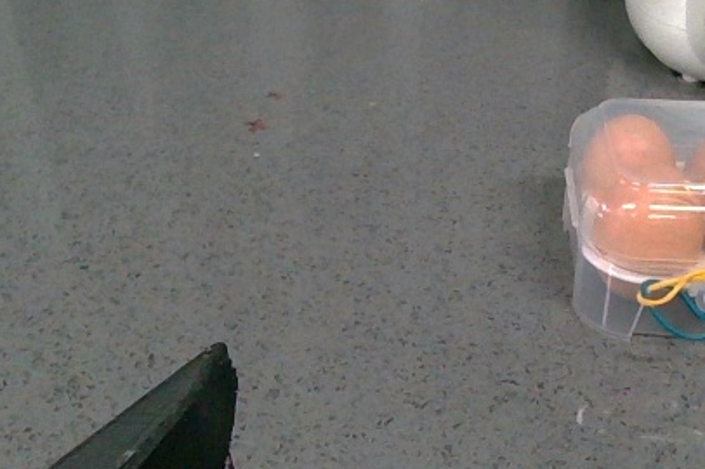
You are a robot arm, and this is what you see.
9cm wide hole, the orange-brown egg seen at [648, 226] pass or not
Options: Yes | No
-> Yes
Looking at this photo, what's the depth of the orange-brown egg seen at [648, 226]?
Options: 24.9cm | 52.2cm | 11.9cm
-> 24.9cm
